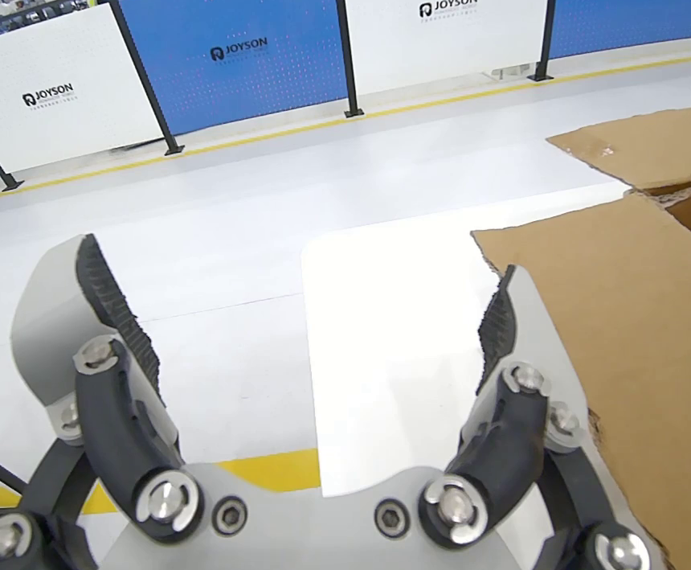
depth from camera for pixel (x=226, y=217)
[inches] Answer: The camera is 75.5 in from pixel (x=226, y=217).
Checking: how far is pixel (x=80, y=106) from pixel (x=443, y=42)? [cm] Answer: Estimated: 262.3 cm.
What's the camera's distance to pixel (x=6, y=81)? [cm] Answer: The camera is 225.0 cm from pixel (x=6, y=81).
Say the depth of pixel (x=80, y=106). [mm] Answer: Around 2448 mm.
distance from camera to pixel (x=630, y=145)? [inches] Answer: It's about 12.9 in away.
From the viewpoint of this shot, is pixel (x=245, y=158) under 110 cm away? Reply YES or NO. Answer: NO
